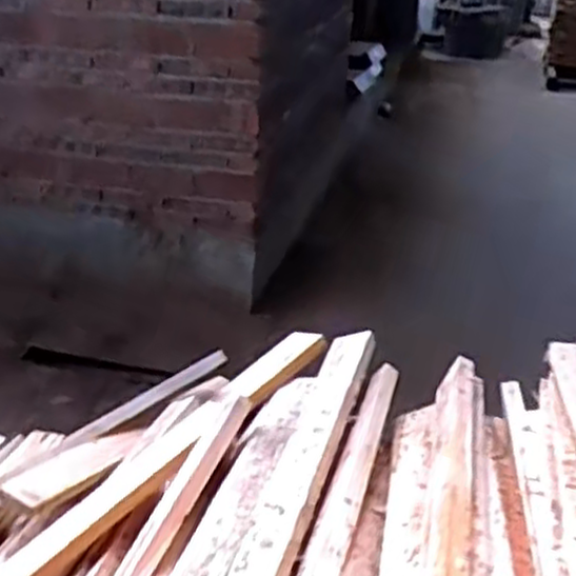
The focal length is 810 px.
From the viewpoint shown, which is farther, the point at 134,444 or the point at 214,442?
the point at 134,444

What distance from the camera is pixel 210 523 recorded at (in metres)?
0.775

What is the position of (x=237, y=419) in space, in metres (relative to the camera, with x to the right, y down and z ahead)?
(-0.056, 0.147, 0.895)

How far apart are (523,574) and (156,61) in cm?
242.0

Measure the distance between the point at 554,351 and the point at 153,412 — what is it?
556 millimetres

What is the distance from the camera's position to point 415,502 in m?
0.778

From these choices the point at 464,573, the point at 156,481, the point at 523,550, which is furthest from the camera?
the point at 156,481

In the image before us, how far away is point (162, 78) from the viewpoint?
2.773 metres

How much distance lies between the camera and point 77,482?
1.005m

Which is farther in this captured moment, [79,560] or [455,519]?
[79,560]

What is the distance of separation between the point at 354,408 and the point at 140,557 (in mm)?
304

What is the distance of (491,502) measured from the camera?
73.4 centimetres

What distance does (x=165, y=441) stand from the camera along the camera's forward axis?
1038 millimetres

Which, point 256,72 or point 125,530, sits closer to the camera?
point 125,530

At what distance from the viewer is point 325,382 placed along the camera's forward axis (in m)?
0.974

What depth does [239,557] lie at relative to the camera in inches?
28.68

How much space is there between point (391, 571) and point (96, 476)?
0.452 meters

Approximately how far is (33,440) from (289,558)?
0.630 meters

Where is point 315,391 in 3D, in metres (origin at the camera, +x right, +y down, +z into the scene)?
(0.033, 0.124, 0.969)

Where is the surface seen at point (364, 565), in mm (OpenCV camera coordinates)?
(70, 251, 718)

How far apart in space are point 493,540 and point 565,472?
0.088 meters

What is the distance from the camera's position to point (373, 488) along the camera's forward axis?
83.7cm

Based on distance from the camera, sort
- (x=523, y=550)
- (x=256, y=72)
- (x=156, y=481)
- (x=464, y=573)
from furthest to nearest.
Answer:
1. (x=256, y=72)
2. (x=156, y=481)
3. (x=523, y=550)
4. (x=464, y=573)
